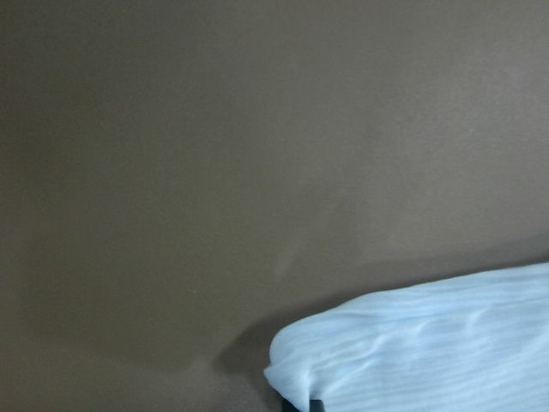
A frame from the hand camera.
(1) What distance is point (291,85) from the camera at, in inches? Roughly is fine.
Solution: 6 inches.
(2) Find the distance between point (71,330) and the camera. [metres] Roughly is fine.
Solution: 0.14 metres.
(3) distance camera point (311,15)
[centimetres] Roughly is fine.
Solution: 16 centimetres.
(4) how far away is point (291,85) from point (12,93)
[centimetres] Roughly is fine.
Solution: 10 centimetres.
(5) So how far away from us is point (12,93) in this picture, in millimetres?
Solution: 134 millimetres.
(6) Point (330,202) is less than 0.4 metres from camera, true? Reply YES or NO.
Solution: YES.
